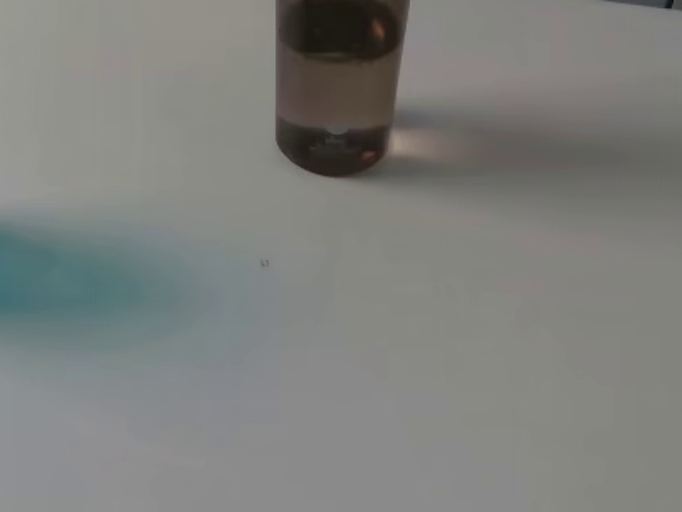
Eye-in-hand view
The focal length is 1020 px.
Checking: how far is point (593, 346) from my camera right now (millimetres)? It's roughly 449 millimetres from the lens.
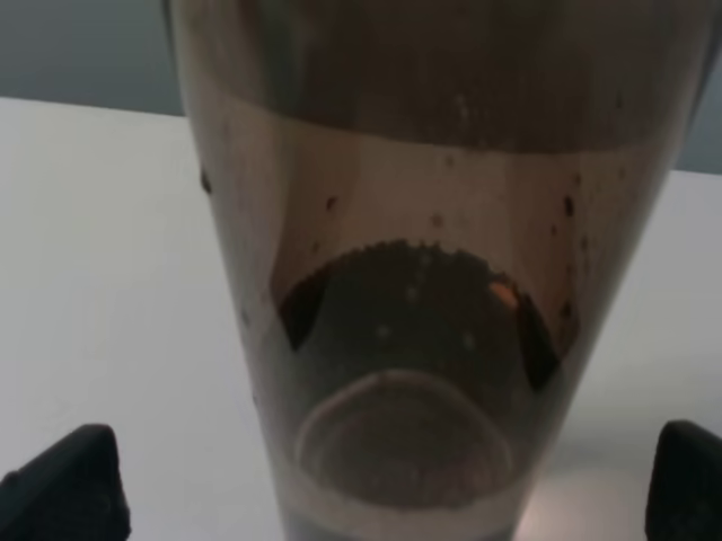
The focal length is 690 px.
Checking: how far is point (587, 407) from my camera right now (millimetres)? It's roughly 219 millimetres from the lens.
